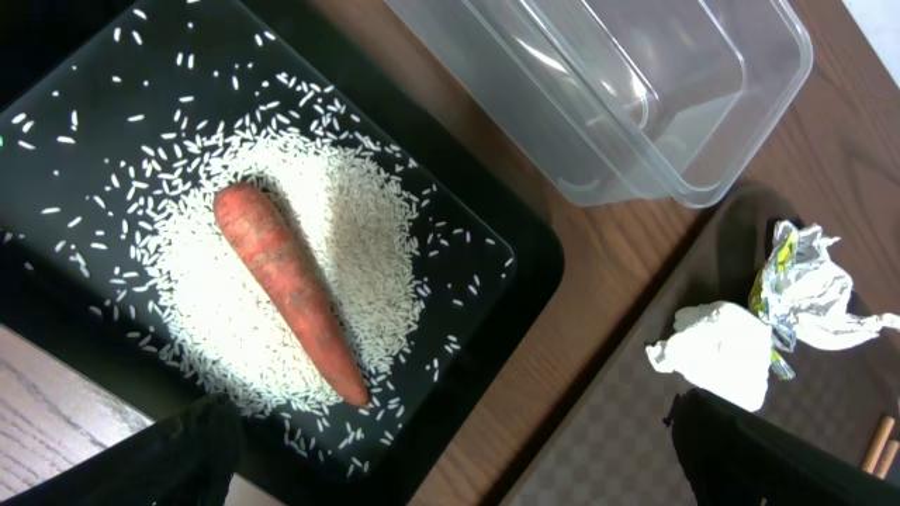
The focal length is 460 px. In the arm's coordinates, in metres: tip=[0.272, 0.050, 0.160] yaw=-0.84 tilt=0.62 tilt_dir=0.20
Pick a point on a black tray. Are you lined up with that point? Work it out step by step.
Black tray: at (42, 295)
Spot straight below the gripper: (347, 333)
Offset right in the picture ≈ -0.138 m
Offset up in the picture ≈ 0.020 m
Picture right, in the arm's axes = (cos(yaw), sin(yaw)) = (cos(-0.84), sin(-0.84)) = (0.667, -0.745)
Picture up, in the arm's axes = (-sin(yaw), cos(yaw)) = (0.745, 0.667)
Move = offset right × picture right + offset up × picture up = -0.138 × (0.667, -0.745) + 0.020 × (0.745, 0.667) = (-0.077, 0.116) m
New position = tip + move = (0.272, 0.050) + (-0.077, 0.116) = (0.195, 0.166) m
Distance to move = √((-0.077)² + 0.116²) = 0.139 m
Lined up (within 0.02 m)? 0.139 ≥ 0.02, so no
